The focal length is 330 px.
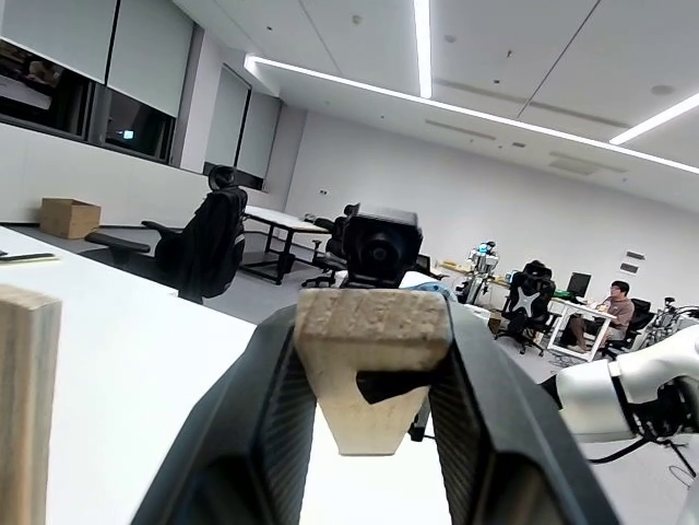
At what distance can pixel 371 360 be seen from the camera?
7.4 cm

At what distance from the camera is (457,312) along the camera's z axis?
7.7cm

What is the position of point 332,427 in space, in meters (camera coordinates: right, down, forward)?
(-0.009, 0.046, 0.107)

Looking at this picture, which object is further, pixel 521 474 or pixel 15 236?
pixel 15 236

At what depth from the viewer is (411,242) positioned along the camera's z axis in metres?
0.24

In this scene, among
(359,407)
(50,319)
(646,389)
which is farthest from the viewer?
(646,389)

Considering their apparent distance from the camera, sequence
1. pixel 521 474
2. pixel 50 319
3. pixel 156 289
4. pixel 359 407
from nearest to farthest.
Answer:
pixel 521 474, pixel 359 407, pixel 50 319, pixel 156 289

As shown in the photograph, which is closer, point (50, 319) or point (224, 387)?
point (224, 387)

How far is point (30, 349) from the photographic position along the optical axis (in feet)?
0.55

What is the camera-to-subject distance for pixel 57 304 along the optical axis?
0.597ft

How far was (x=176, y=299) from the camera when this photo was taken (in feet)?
2.60

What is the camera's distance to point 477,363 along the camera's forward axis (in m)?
0.06

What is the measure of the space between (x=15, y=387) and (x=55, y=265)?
0.83m

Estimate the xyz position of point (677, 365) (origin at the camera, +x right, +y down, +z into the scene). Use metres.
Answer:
(0.285, 0.074, 0.297)

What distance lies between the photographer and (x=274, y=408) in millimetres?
59

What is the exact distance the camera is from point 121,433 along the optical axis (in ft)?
1.24

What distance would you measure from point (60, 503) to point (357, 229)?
1.161ft

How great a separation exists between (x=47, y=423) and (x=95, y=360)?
38.5cm

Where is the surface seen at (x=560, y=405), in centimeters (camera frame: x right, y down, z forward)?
(19.7, 12.0, 33.0)

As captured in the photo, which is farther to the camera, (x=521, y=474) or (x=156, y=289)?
(x=156, y=289)

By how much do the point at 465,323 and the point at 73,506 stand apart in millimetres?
397

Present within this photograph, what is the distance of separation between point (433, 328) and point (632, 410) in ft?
1.17
